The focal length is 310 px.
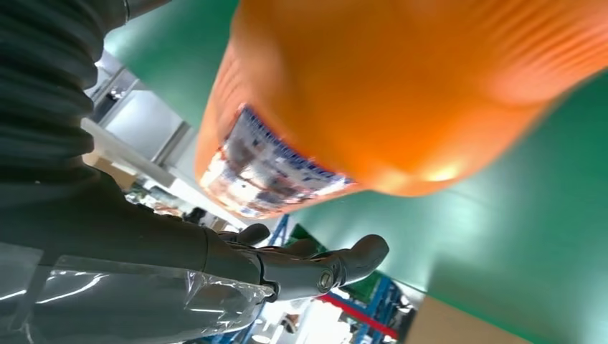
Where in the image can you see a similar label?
(266, 168)

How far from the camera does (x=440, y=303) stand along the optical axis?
0.57m
